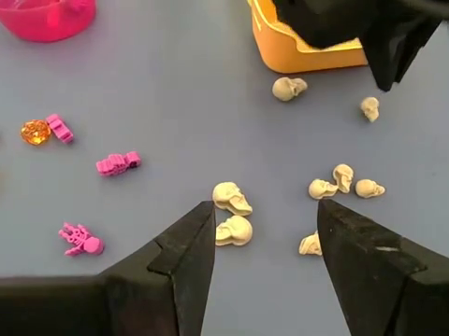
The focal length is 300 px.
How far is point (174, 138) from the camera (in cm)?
27.9
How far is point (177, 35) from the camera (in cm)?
34.8
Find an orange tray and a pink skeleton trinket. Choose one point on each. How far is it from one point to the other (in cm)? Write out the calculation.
Orange tray: pixel (290, 56), depth ~ 29.4 cm
Pink skeleton trinket: pixel (79, 236), depth ~ 22.3 cm
Gap in the image plane ~ 23.2 cm
Depth gap = 29.4 - 22.3 = 7.1 cm
Straight-line distance = sqrt(gap in the image plane**2 + depth gap**2) = sqrt(23.2**2 + 7.1**2) = 24.3 cm
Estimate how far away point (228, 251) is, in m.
0.232
